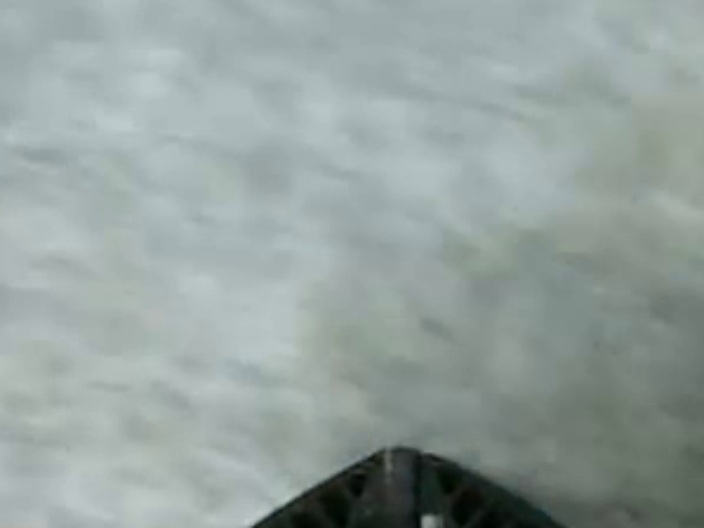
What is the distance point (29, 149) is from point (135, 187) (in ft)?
0.03

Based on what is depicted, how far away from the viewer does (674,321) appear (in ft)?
0.36

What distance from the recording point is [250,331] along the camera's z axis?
112 millimetres

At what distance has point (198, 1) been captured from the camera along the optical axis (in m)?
0.10

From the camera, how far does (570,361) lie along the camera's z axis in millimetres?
113

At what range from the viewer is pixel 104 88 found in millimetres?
106

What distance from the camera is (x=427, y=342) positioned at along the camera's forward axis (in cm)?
11.2

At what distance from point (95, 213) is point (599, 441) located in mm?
58

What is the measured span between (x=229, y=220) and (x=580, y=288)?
3.7cm

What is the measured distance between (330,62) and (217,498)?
0.157 ft

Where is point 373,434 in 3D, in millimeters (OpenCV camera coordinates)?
(2, 18, 115)

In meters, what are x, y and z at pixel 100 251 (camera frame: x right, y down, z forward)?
(-0.025, -0.001, 0.110)

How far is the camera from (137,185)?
10.8cm

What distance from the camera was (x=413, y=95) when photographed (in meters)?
0.11

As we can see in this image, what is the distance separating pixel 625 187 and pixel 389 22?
0.03 meters

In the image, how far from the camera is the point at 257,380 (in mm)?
113

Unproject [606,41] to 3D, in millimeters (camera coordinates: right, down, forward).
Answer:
(25, -22, 104)
